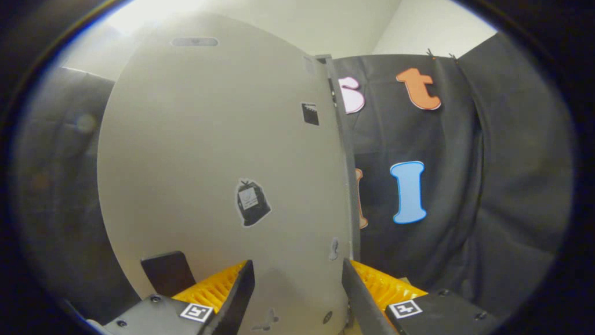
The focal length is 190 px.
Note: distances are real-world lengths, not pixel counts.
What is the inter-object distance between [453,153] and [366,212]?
1.612 feet

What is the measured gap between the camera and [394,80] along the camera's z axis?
0.71m

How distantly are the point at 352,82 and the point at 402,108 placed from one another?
0.864 feet

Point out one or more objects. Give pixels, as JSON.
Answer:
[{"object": "small dark block", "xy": [166, 271]}]

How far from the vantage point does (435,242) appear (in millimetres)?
622

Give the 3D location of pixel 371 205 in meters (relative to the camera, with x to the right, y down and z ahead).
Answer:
(0.310, 0.175, 0.739)

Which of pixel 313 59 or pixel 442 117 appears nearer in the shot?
pixel 313 59

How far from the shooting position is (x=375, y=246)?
28.56 inches

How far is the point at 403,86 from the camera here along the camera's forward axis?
0.69m

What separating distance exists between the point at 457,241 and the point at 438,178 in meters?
0.37

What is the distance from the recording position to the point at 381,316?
0.176 ft

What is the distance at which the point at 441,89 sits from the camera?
613mm

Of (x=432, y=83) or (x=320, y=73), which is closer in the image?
(x=320, y=73)

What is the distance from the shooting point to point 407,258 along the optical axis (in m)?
0.67

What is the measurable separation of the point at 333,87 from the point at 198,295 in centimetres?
41.6

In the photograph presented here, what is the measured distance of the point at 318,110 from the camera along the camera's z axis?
0.31m

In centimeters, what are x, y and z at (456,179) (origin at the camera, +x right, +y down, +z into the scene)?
(66.5, 3.0, 59.4)

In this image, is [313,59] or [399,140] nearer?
[313,59]
